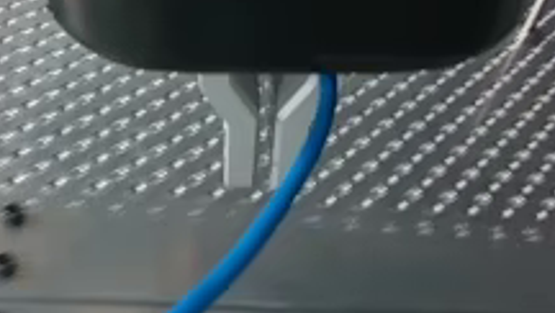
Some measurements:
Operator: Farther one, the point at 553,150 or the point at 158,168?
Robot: point at 553,150
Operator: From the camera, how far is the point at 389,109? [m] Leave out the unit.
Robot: 0.488
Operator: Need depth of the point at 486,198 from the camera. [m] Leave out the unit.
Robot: 0.443
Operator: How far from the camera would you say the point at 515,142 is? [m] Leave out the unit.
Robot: 0.491
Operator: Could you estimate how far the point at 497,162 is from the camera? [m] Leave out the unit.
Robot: 0.471
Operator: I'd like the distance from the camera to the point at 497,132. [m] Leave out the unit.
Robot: 0.495
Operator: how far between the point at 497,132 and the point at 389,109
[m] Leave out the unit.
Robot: 0.067
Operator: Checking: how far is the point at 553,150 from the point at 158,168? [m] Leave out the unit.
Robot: 0.247
